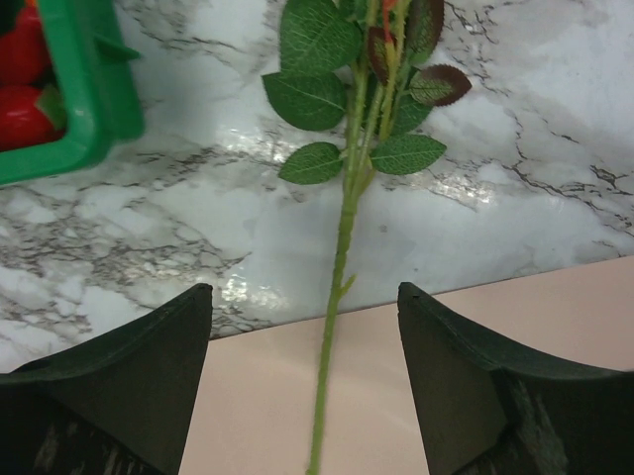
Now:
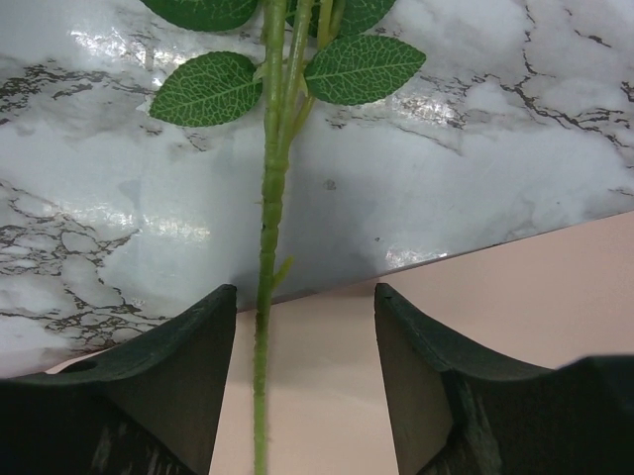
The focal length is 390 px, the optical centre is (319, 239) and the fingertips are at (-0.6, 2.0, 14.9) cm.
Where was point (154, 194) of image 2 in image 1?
[264, 229]
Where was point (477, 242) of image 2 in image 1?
[492, 276]
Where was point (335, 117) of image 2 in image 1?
[388, 183]
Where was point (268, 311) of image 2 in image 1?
[335, 315]
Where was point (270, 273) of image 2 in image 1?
[339, 286]
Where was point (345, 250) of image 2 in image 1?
[392, 277]
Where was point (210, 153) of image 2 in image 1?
[305, 204]
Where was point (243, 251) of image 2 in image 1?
[320, 271]
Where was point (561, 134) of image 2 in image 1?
[549, 199]
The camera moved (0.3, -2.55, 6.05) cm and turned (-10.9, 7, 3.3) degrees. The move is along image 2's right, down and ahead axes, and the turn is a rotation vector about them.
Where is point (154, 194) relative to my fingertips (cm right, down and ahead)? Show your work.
Same point in image 1: (264, 229)
Lens distortion: small
Corrected for the turn = (264, 229) rotated by (10.9, -7, -3.3) degrees = (210, 157)
Parallax in x = 210 - 154 = 56 px
Pixels from centre = 210 - 319 = -109 px
Depth = (focal length · move right - pixels from centre · move ahead) / parallax = (390 · 0.3 - (-109) · 6.05) / 56 = (117 - (-659.45)) / 56 = 776.45 / 56 = 13.9 cm
Right of the camera = (x - centre x) · depth / focal length = (154 - 319) · 13.9 / 390 = -5.9 cm
Down from the camera = (y - centre y) · depth / focal length = (194 - 239) · 13.9 / 390 = -1.6 cm
Offset = (right, down, depth) - fingertips = (-5.9, -1.6, 13.9) - (-0.6, 2.0, 14.9) = (-5.3, -3.6, -1.0) cm
Would closing now pinch that exact spot? no
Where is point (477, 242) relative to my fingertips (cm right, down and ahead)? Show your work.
Same point in image 1: (492, 276)
Lens distortion: small
Corrected for the turn = (492, 276) rotated by (10.9, -7, -3.3) degrees = (438, 193)
Parallax in y = 193 - 242 = -49 px
Pixels from centre = 193 - 239 = -46 px
Depth = (focal length · move down - pixels from centre · move ahead) / parallax = (390 · (-2.55) - (-46) · 6.05) / (-49) = (-994.5 - (-278.3)) / (-49) = -716.2 / (-49) = 14.6 cm
Right of the camera = (x - centre x) · depth / focal length = (477 - 319) · 14.6 / 390 = 5.9 cm
Down from the camera = (y - centre y) · depth / focal length = (242 - 239) · 14.6 / 390 = 0.1 cm
Offset = (right, down, depth) - fingertips = (5.9, 0.1, 14.6) - (-0.6, 2.0, 14.9) = (6.5, -1.9, -0.3) cm
Would closing now pinch that exact spot? no
